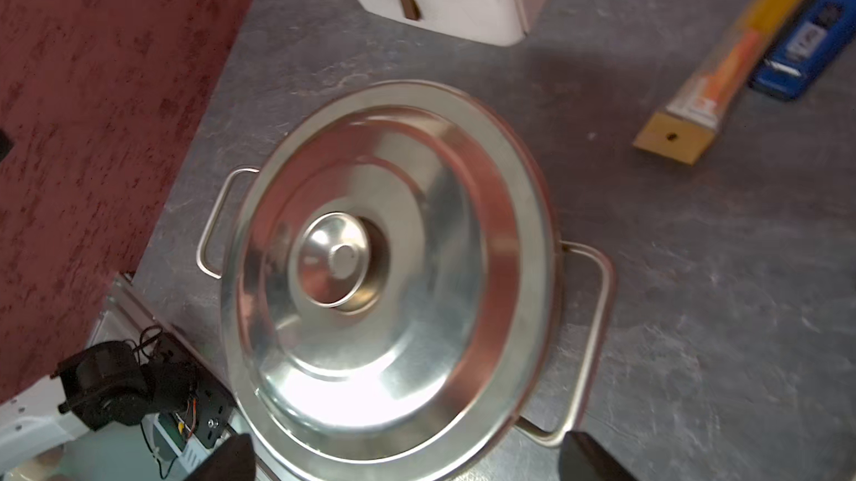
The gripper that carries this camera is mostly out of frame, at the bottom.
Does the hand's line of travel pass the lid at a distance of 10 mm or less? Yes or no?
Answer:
no
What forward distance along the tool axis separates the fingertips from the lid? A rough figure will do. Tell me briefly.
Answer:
133 mm.
